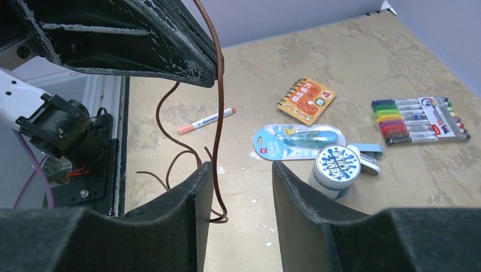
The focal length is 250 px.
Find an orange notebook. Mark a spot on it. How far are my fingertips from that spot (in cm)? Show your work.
Where the fingertips would meet: at (242, 165), depth ~ 15.0 cm
Orange notebook: at (309, 97), depth ~ 50.5 cm
Forward = object depth - fingertip depth = 50.5 - 15.0 = 35.5 cm
Right of the fingertips ~ 13.5 cm
Down from the fingertips ~ -10.2 cm
Total distance = sqrt(forward**2 + right**2 + down**2) = sqrt(35.5**2 + 13.5**2 + (-10.2)**2) = 39.3 cm
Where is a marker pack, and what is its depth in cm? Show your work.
Position in the image: (416, 120)
Edges: (377, 122), (459, 117)
Size in the image = sqrt((459 - 377)**2 + (122 - 117)**2) = 82 px
Physical size ~ 14.7 cm
Distance from the camera = focal length * physical size / size in the image = 250 * 14.7 / 82 = 44.8 cm
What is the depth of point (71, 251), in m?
0.032
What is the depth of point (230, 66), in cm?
59.8
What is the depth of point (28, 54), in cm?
11.8
